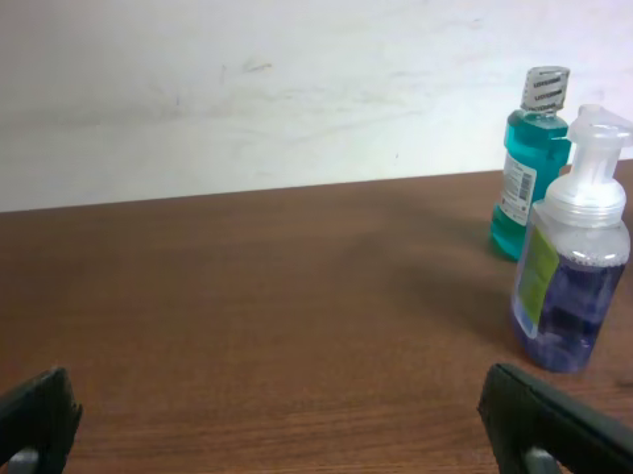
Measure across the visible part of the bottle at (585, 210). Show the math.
Real span ≈ 17.8 cm
Opposite edges: (547, 369), (609, 111)
Span in pixels = √((609 − 547)² + (369 − 111)²) = 265 px
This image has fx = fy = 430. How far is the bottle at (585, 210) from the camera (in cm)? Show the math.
Distance = focal length × real span / span in pixels = 430 × 17.8 / 265 = 28.9 cm
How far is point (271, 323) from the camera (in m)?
0.377
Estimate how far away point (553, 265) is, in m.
0.277
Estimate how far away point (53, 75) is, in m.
0.550
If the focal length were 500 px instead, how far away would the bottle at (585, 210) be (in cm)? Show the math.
Distance = focal length × real span / span in pixels = 500 × 17.8 / 265 = 33.6 cm
